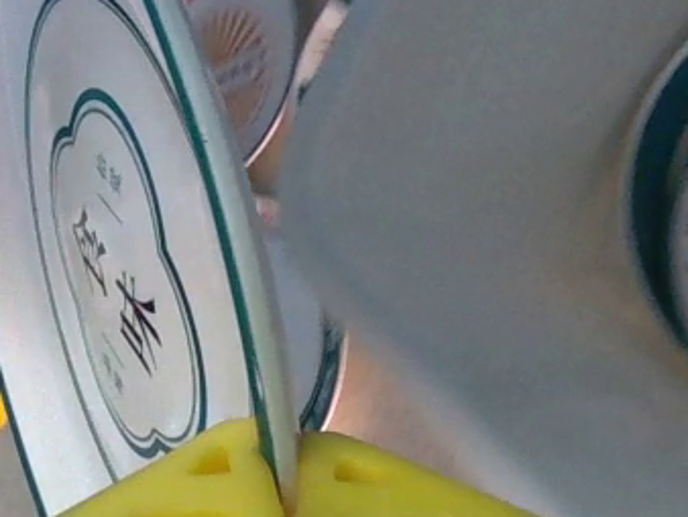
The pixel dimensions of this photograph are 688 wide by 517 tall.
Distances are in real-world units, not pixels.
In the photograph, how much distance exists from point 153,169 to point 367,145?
0.383 feet

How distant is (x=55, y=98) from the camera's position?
15.5 cm

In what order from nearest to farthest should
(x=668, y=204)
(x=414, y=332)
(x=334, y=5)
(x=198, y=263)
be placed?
(x=198, y=263) < (x=414, y=332) < (x=668, y=204) < (x=334, y=5)

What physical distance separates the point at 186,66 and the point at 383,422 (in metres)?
0.370

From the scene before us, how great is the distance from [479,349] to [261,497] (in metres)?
0.190

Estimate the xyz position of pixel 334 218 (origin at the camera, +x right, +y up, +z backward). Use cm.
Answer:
(-0.3, 1.2, -24.3)

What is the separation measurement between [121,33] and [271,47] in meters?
0.402

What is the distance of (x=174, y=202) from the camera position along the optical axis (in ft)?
0.431

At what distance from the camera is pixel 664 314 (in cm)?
31.7

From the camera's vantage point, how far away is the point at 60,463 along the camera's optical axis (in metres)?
0.192

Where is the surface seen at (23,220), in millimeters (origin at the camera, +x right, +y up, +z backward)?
(-77, 9, -186)

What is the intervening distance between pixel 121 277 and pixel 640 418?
21.0 cm

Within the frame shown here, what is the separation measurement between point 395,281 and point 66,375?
4.25 inches

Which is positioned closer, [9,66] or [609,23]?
[9,66]

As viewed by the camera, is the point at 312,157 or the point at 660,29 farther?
the point at 660,29

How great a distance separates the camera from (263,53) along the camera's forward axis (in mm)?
517

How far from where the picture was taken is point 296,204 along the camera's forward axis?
0.804 ft

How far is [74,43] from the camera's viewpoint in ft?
0.460

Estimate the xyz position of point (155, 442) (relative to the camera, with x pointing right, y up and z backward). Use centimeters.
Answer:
(-3.8, -3.7, -16.2)

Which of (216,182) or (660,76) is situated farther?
(660,76)

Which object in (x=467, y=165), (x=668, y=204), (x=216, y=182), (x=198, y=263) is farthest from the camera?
(x=668, y=204)

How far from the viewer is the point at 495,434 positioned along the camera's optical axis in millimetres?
208

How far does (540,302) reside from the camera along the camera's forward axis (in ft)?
1.080
